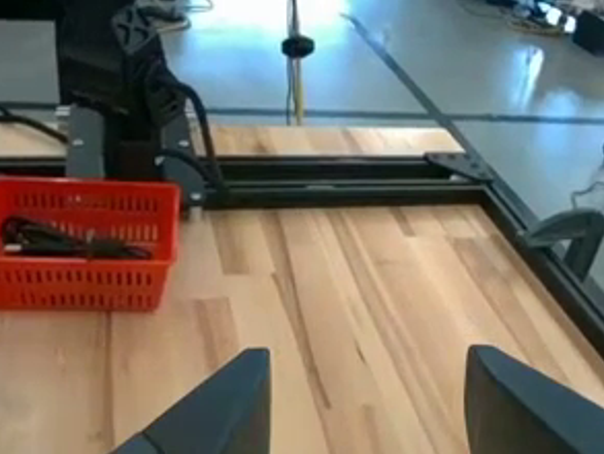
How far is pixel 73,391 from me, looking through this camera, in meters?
That's 0.442 meters.

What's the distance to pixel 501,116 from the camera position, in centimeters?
322.2 centimeters or so.

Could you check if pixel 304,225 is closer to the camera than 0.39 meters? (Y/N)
N

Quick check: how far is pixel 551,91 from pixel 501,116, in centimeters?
My estimate is 54.2 centimeters.

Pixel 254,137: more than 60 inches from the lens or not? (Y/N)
N

